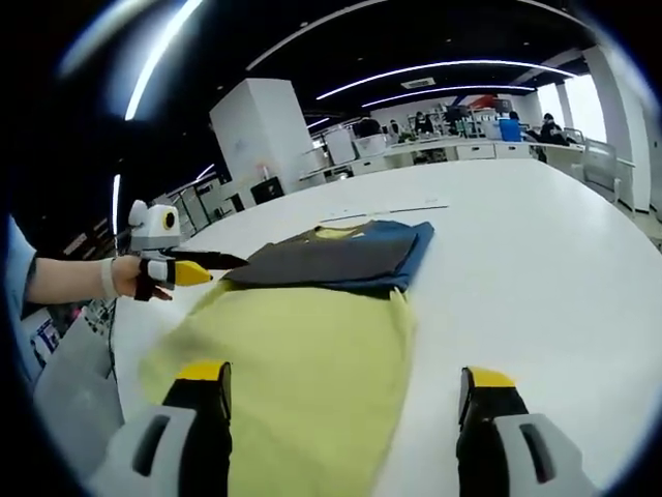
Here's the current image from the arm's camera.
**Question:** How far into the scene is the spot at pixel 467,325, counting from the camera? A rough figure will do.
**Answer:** 15 centimetres.

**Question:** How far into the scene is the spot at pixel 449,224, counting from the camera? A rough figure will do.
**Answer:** 31 centimetres.

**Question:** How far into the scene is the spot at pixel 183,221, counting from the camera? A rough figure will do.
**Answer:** 456 centimetres.

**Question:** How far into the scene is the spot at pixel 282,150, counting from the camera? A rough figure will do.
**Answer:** 254 centimetres.

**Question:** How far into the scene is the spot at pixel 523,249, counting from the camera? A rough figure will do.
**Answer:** 20 centimetres.

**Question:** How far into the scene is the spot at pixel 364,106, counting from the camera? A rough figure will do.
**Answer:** 515 centimetres.

